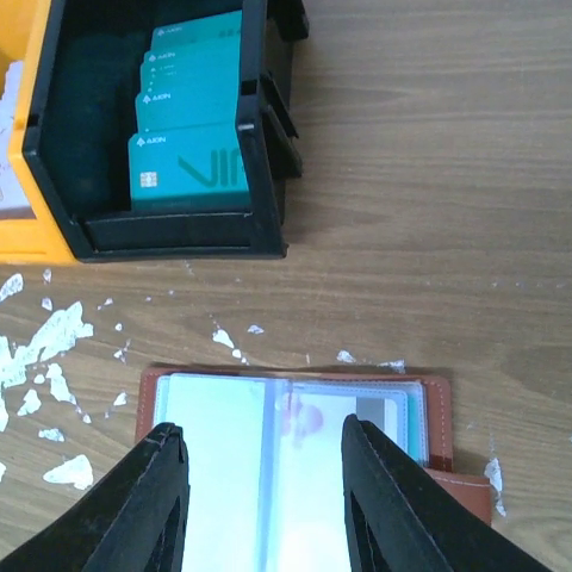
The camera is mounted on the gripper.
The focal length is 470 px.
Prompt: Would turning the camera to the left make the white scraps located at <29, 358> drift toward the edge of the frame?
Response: no

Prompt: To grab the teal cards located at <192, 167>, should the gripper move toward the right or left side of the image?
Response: left

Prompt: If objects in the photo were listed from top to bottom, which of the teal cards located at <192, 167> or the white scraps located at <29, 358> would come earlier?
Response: the teal cards

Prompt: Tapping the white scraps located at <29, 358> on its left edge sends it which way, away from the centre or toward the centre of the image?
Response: toward the centre

